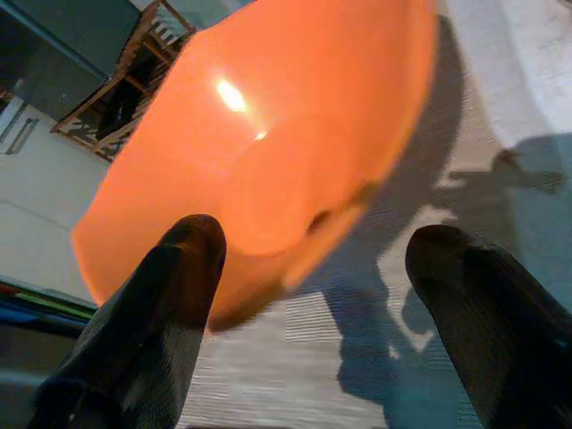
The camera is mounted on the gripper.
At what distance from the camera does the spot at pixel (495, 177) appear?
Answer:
13.8 cm
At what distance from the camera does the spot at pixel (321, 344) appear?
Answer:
14.5 cm
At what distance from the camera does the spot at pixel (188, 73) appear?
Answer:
23.3 cm
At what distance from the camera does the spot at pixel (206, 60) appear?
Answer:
23.3 cm
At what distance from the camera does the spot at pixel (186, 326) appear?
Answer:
7.6 cm
